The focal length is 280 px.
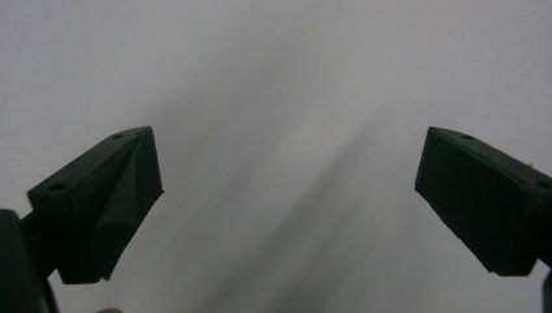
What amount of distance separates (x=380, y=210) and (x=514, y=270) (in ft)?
0.201

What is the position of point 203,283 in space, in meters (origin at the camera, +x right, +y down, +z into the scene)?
(-0.031, 0.056, 0.122)

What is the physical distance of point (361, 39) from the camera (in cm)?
13.6

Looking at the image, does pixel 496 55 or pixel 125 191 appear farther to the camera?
pixel 496 55

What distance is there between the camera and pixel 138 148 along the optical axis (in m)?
0.080

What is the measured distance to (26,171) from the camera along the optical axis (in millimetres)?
129

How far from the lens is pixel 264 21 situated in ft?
0.449

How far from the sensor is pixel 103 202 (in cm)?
6.6

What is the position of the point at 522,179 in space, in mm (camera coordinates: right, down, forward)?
(56, 5, 63)

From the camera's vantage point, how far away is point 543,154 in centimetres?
12.8

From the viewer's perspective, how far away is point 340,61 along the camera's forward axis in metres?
0.134

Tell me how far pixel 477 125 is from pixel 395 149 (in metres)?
0.041

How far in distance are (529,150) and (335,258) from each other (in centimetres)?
10.2

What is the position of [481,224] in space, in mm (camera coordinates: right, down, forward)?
(53, 18, 72)

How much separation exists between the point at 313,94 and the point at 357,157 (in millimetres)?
36

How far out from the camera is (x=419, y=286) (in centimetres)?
12.2

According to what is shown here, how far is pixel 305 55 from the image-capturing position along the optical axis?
0.135 m

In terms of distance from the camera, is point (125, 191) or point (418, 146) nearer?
point (125, 191)

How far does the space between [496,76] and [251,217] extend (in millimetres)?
133

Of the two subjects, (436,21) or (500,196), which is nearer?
(500,196)

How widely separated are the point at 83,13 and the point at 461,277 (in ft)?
0.706
